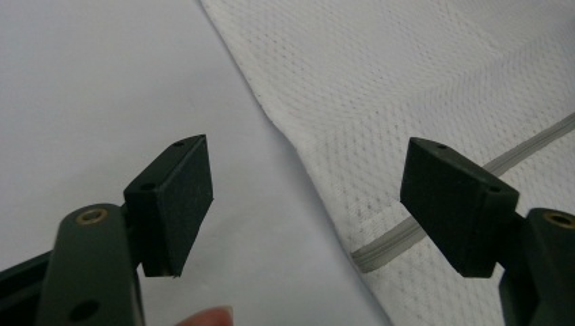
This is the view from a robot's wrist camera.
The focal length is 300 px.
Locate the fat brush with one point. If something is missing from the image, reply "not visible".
not visible
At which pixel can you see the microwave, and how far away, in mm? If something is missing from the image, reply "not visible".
not visible
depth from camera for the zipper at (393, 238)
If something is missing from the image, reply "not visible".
162mm
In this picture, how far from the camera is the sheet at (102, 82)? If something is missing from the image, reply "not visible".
166mm
